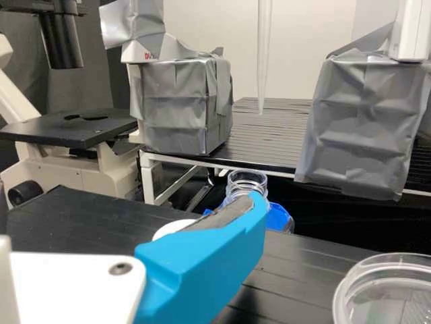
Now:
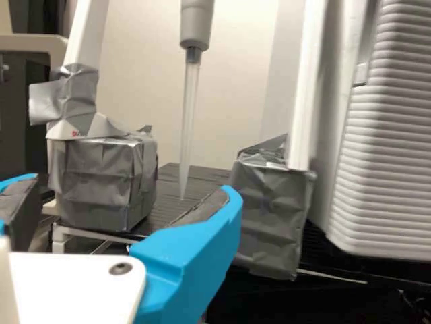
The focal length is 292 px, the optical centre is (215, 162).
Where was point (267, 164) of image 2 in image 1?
[369, 59]
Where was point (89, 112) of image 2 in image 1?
[158, 31]
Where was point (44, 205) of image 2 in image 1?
[130, 134]
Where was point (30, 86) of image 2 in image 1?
[100, 7]
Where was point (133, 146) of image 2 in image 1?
[204, 62]
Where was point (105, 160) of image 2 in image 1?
[178, 81]
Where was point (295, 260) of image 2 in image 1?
[402, 177]
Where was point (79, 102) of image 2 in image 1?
[147, 20]
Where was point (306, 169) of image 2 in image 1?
[425, 57]
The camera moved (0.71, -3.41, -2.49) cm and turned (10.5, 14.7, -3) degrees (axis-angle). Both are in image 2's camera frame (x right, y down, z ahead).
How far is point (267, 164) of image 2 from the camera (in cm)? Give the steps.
Match in image 1: (369, 59)
Lens distortion: small
Without the rotation = (369, 59) rotated by (-10.5, -14.7, 3) degrees = (282, 128)
Disparity in y = 128 - 164 = -36 px
Pixels from centre = 128 - 162 = -34 px
Depth = (focal length * move down - pixels from centre * move ahead) / disparity = (292 * (-3.41) - (-34) * (-2.49)) / (-36) = (-995.72 - 84.66) / (-36) = -1080.38 / (-36) = 30.0 cm
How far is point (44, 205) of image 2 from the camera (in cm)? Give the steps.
Match in image 1: (130, 134)
Lens distortion: small
Without the rotation = (130, 134) rotated by (-10.5, -14.7, 3) degrees = (41, 181)
Disparity in y = 181 - 205 = -24 px
Pixels from centre = 181 - 162 = 19 px
Depth = (focal length * move down - pixels from centre * move ahead) / disparity = (292 * (-3.41) - 19 * (-2.49)) / (-24) = (-995.72 - (-47.31)) / (-24) = -948.41 / (-24) = 39.5 cm
